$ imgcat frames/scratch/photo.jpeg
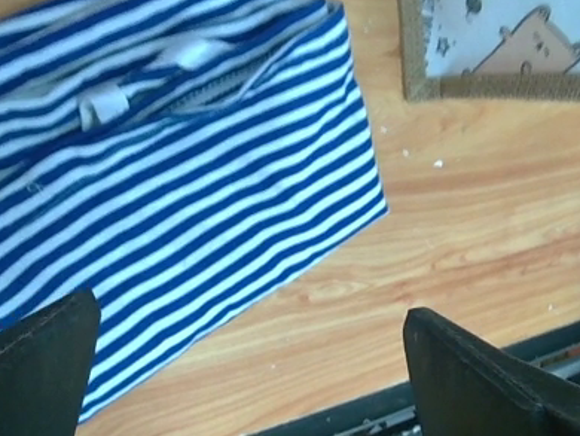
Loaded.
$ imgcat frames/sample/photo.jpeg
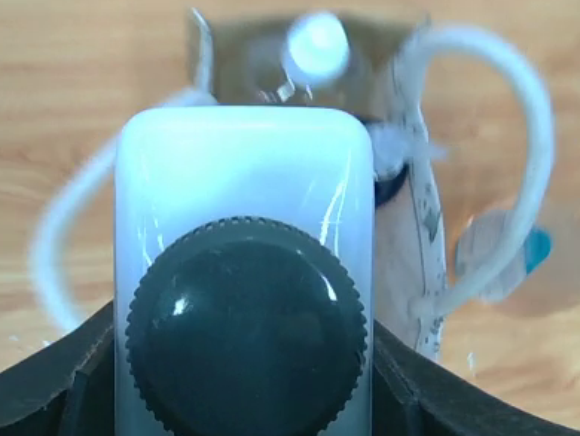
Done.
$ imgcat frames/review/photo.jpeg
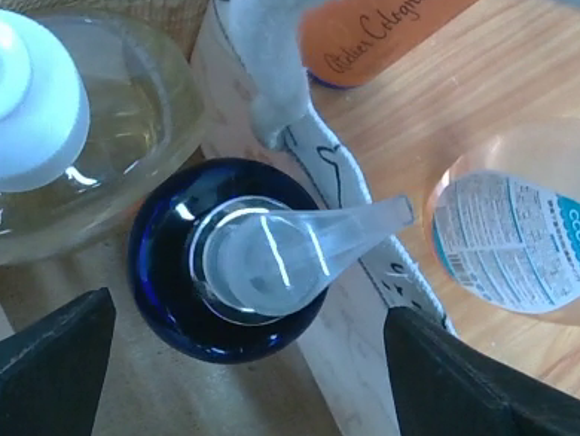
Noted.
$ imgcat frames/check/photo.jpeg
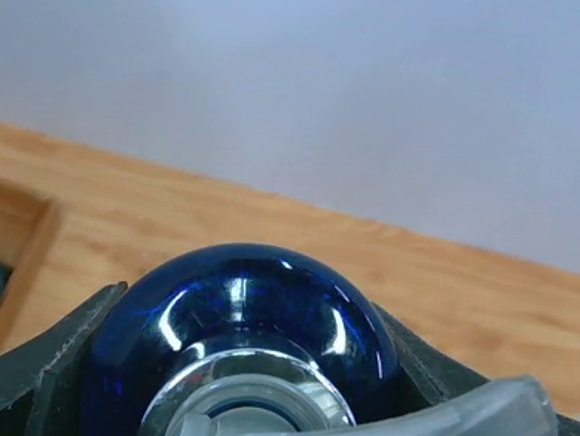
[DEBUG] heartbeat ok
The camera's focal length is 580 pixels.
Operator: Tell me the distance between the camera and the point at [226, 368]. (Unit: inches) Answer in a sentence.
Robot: The point at [226, 368] sits about 4 inches away.
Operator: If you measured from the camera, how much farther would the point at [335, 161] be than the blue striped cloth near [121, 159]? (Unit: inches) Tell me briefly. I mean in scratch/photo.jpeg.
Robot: Approximately 2 inches.
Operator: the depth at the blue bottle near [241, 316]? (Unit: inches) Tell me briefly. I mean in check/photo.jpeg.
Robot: 4 inches from the camera.
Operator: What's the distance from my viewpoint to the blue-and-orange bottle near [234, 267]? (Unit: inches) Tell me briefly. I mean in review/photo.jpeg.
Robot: Maybe 4 inches.
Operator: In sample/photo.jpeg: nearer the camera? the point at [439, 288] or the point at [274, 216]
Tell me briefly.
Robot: The point at [274, 216], I think.
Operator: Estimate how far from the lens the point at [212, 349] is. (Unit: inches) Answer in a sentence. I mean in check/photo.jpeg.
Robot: I'd estimate 4 inches.
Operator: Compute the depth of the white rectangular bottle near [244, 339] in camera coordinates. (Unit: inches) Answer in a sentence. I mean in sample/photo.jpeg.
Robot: It's roughly 4 inches from the lens.
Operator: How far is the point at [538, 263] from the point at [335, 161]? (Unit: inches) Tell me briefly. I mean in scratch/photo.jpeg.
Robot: 8 inches
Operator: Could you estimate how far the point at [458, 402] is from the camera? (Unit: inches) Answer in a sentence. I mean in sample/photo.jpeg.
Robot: I'd estimate 3 inches.
